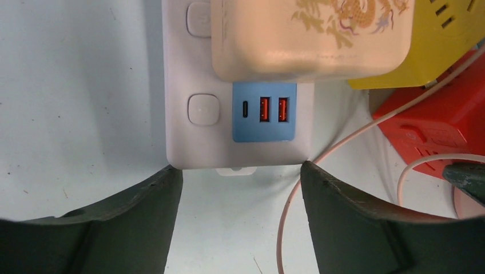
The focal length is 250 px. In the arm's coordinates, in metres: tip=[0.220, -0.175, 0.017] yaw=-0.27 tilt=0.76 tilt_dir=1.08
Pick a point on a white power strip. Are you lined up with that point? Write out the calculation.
White power strip: at (183, 137)
Going straight down, the gripper lands at: (239, 165)
Gap right in the picture ≈ -0.032 m
Gap up in the picture ≈ 0.023 m
Picture right, in the arm's axes = (cos(yaw), sin(yaw)) = (cos(-0.27), sin(-0.27)) = (0.964, -0.267)
Picture up, in the arm's axes = (-sin(yaw), cos(yaw)) = (0.267, 0.964)
Move = gap right × picture right + gap up × picture up = -0.032 × (0.964, -0.267) + 0.023 × (0.267, 0.964) = (-0.025, 0.031) m
New position = tip + move = (0.220, -0.175) + (-0.025, 0.031) = (0.195, -0.144) m
Distance to move = √((-0.025)² + 0.031²) = 0.040 m
Lined up (within 0.02 m)? 0.040 ≥ 0.02, so no
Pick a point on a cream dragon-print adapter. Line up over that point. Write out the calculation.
Cream dragon-print adapter: at (309, 40)
Going straight down, the gripper lands at: (239, 165)
Gap right in the picture ≈ 0.005 m
Gap up in the picture ≈ 0.056 m
Picture right, in the arm's axes = (cos(yaw), sin(yaw)) = (cos(-0.27), sin(-0.27)) = (0.964, -0.267)
Picture up, in the arm's axes = (-sin(yaw), cos(yaw)) = (0.267, 0.964)
Move = gap right × picture right + gap up × picture up = 0.005 × (0.964, -0.267) + 0.056 × (0.267, 0.964) = (0.020, 0.053) m
New position = tip + move = (0.220, -0.175) + (0.020, 0.053) = (0.240, -0.122) m
Distance to move = √(0.020² + 0.053²) = 0.057 m
Lined up before moving (within 0.02 m)? 0.057 ≥ 0.02, so no
